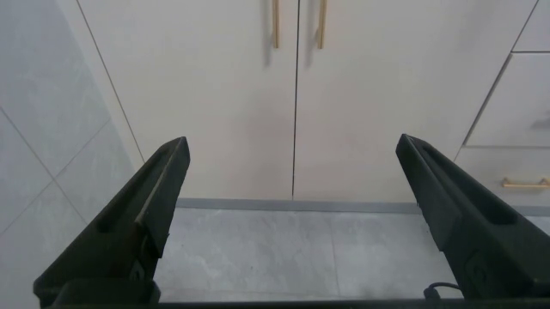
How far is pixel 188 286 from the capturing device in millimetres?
767

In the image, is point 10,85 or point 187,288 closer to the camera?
point 10,85

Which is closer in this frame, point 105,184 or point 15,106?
point 15,106

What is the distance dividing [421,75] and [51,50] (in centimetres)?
69.3

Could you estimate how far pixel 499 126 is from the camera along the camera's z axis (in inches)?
25.58

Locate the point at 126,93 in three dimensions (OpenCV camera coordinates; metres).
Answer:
(-0.323, -0.141, 0.604)

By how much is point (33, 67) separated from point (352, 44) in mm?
545

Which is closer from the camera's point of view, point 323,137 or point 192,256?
point 323,137

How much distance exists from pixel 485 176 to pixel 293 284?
0.61 metres

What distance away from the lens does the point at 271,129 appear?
0.67 metres

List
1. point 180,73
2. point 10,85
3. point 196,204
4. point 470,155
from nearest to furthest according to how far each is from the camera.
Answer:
point 10,85, point 180,73, point 470,155, point 196,204

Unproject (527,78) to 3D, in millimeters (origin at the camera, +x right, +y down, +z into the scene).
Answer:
(528, -165, 570)

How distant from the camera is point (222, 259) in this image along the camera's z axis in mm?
825

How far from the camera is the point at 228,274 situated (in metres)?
0.79

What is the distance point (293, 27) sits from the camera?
51.0cm

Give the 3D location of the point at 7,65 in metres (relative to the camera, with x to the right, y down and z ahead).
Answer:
(-0.380, -0.131, 0.389)

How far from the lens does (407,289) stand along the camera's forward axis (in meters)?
0.75

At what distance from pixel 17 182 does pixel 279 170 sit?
1.757 feet

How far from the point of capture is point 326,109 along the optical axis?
628mm

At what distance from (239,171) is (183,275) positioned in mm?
344

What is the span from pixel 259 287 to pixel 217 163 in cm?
36.3

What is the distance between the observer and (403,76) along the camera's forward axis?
0.57 m

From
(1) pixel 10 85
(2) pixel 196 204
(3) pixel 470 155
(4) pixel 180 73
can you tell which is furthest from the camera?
(2) pixel 196 204
